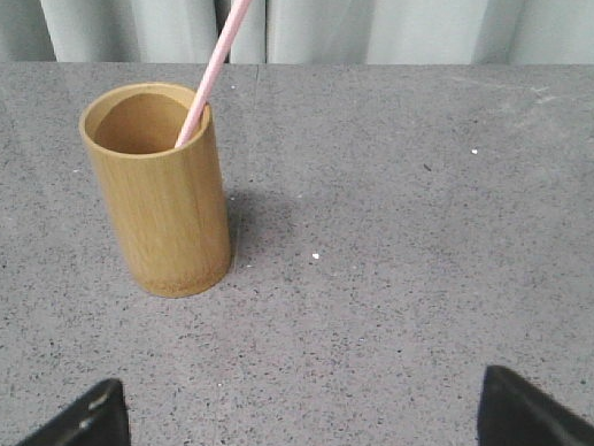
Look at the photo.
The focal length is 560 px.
approx. length of the bamboo cup @ 161,190 ... 14.5 cm
